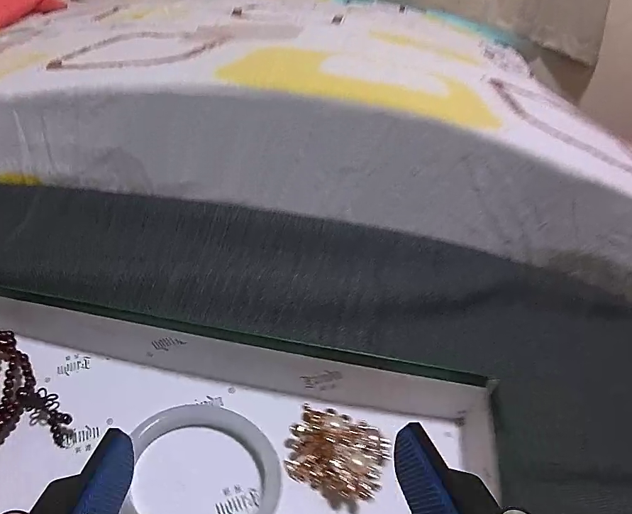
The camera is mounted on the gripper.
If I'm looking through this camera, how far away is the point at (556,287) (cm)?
Around 32.0 centimetres
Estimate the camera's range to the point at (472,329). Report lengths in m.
Around 0.266 metres
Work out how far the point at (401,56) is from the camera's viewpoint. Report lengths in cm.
Around 54.5 centimetres
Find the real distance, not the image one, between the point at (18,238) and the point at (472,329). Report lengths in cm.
Around 33.8 centimetres
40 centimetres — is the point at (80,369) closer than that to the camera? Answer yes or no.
Yes
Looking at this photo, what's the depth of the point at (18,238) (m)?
Around 0.284 metres
